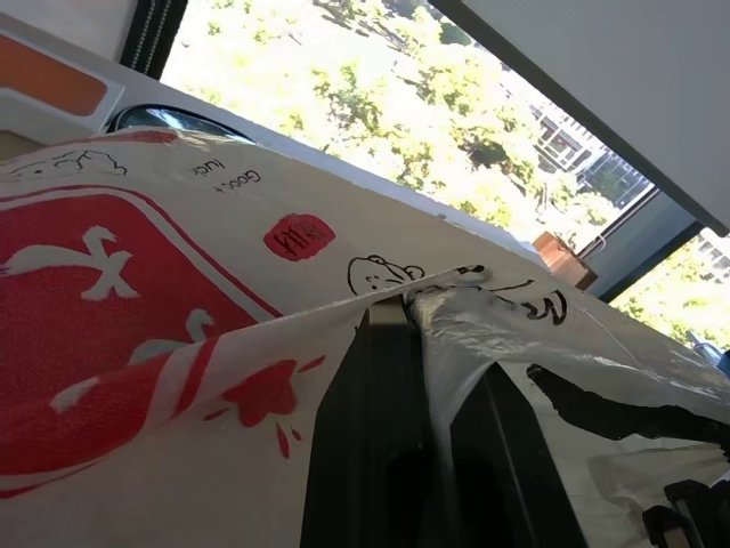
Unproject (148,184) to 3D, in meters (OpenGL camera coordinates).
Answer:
(-0.076, 0.032, -0.158)

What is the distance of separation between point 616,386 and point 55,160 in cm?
20.1

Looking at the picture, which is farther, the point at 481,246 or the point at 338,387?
the point at 481,246

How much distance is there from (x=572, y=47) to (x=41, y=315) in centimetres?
71.8

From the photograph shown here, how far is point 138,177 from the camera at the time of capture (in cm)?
16.2

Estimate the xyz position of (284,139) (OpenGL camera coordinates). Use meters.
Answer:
(-0.106, 0.182, -0.602)

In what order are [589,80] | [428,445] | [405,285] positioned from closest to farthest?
[428,445] < [405,285] < [589,80]

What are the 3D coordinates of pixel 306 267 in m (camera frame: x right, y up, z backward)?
(-0.017, 0.003, -0.133)

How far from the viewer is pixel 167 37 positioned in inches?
31.87

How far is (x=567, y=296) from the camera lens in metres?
0.11

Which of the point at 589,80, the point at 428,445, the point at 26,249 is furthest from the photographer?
the point at 589,80

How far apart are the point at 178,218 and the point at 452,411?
0.389 feet

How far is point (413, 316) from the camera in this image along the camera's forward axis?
85mm

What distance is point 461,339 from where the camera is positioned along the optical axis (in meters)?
0.08

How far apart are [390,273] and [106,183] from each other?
10.8 centimetres

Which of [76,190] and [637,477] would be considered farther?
[76,190]

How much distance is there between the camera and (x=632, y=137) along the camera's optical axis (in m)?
0.76

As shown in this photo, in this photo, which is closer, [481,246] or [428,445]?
[428,445]

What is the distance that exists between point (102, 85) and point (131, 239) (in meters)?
0.37

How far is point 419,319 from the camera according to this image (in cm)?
8.4

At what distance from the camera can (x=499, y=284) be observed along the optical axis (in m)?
0.11

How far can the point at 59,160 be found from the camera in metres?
0.17

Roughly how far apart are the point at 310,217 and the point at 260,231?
0.02m
